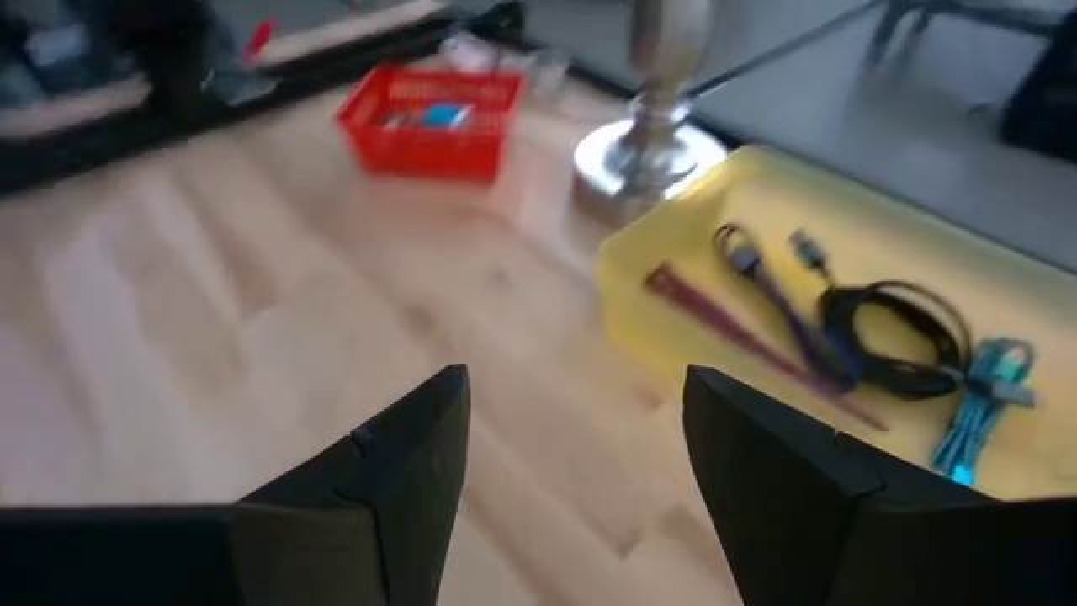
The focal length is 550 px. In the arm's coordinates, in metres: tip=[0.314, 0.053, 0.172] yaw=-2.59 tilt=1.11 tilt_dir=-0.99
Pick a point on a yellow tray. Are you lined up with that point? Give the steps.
Yellow tray: at (884, 241)
Where the gripper would land, going straight down: below the picture
Error right in the picture ≈ 0.232 m
Error up in the picture ≈ 0.238 m
Picture right, in the arm's axes = (cos(yaw), sin(yaw)) = (cos(-2.59), sin(-2.59)) = (-0.852, -0.524)
Picture up, in the arm's axes = (-sin(yaw), cos(yaw)) = (0.524, -0.852)
Move = error right × picture right + error up × picture up = 0.232 × (-0.852, -0.524) + 0.238 × (0.524, -0.852) = (-0.073, -0.324) m
Target = tip + move = (0.314, 0.053) + (-0.073, -0.324) = (0.241, -0.271) m
Distance to move = √((-0.073)² + (-0.324)²) = 0.332 m
Lined up (within 0.02 m)? 0.332 ≥ 0.02, so no
